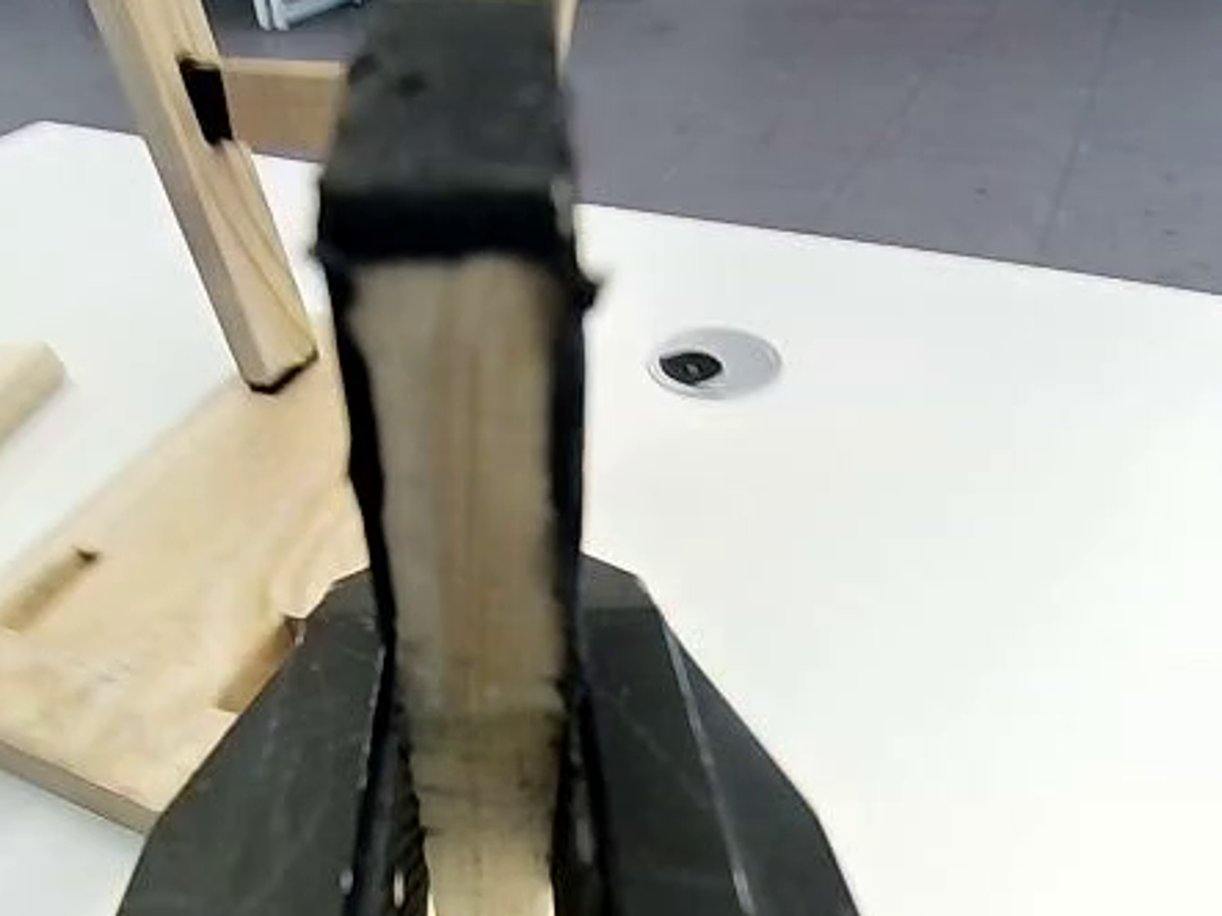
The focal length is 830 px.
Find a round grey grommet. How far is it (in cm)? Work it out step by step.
Pixel: (704, 362)
Opposite edges: (652, 364), (779, 364)
Size in pixels = 779 - 652 = 127 px
Actual size ~ 5.6 cm
Depth = focal length * actual size / size in pixels = 830 * 5.6 / 127 = 36.6 cm
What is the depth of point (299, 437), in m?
0.325
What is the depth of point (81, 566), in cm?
28.9
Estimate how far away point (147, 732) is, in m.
0.230
